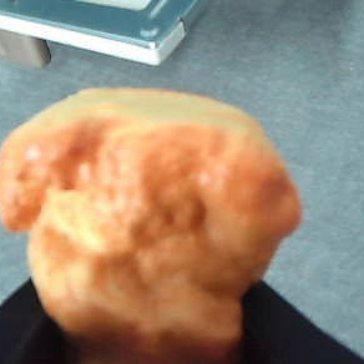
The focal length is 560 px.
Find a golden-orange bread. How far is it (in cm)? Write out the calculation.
Pixel: (149, 218)
Edges: (39, 293), (286, 169)
Span in the image = √((286 - 39)² + (293 - 169)²) = 276 px
Actual span ≈ 4.2 cm
Depth = focal length · actual span / span in the image = 560 · 4.2 / 276 = 8.5 cm
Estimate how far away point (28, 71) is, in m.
0.392
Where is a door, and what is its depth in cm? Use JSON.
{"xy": [156, 18], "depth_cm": 21.3}
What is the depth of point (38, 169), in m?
0.086
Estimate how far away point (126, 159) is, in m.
0.082
